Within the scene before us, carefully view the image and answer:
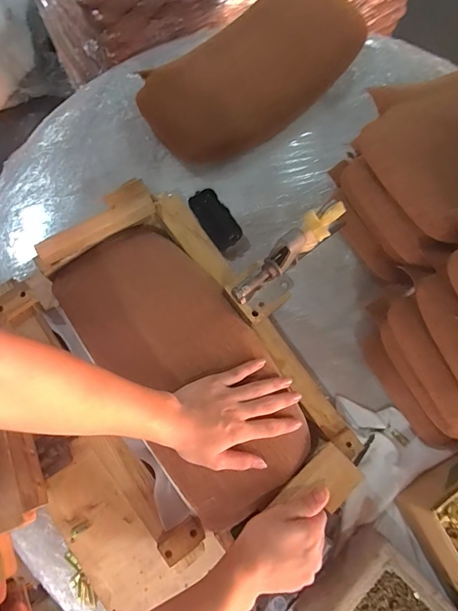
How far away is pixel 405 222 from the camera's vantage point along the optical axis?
0.516m

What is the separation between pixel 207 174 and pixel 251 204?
0.324 feet

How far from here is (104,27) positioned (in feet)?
2.680

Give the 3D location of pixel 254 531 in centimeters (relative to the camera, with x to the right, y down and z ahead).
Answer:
(2.9, 26.9, 46.4)

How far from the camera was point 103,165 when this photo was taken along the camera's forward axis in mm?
664

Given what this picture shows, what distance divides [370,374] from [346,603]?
30.6 cm

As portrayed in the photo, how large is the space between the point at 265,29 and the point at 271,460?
2.337 feet

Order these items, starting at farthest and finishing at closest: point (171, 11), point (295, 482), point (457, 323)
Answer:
point (171, 11)
point (295, 482)
point (457, 323)

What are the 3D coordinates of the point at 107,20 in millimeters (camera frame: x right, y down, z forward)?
(-270, -633, 804)

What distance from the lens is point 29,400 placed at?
310 mm

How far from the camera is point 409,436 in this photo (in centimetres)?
62.3

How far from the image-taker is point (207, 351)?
0.510 m

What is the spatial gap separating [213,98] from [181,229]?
262mm

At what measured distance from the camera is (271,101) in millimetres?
700

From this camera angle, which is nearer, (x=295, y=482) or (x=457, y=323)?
(x=457, y=323)

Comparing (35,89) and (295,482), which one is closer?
(295,482)

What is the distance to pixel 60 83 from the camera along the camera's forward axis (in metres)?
1.442

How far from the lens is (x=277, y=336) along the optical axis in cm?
56.5

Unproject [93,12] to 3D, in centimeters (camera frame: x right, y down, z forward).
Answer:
(-29.3, -63.3, 77.8)

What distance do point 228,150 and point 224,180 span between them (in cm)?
5.5

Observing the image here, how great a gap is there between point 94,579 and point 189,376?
0.318 m

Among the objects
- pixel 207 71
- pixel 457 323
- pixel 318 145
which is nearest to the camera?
pixel 457 323
